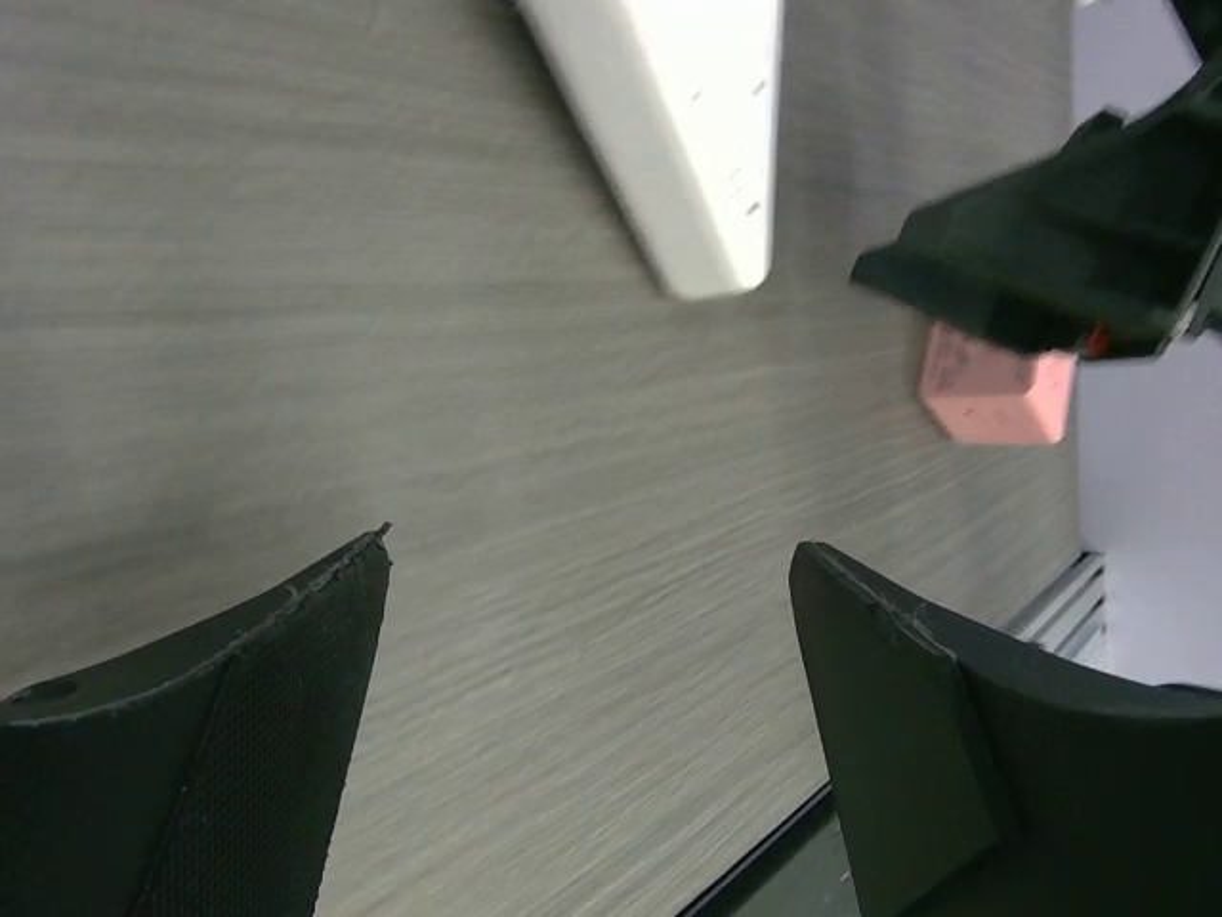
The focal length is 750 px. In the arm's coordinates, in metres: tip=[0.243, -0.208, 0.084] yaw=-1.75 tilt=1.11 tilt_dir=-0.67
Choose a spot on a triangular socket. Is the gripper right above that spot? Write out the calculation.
Triangular socket: pixel (997, 390)
Going straight down, the gripper lands at: (411, 536)
Error right in the image ≈ 0.307 m
Error up in the image ≈ 0.064 m
Image right, in the arm's axes = (cos(yaw), sin(yaw)) = (cos(-1.75), sin(-1.75)) = (-0.178, -0.984)
Image up, in the arm's axes = (-sin(yaw), cos(yaw)) = (0.984, -0.178)
Move = error right × image right + error up × image up = 0.307 × (-0.178, -0.984) + 0.064 × (0.984, -0.178) = (0.008, -0.313) m
Goal = tip + move = (0.243, -0.208) + (0.008, -0.313) = (0.251, -0.521) m
Length of the move = √(0.008² + (-0.313)²) = 0.313 m
Lined up (within 0.02 m)? 0.313 ≥ 0.02, so no
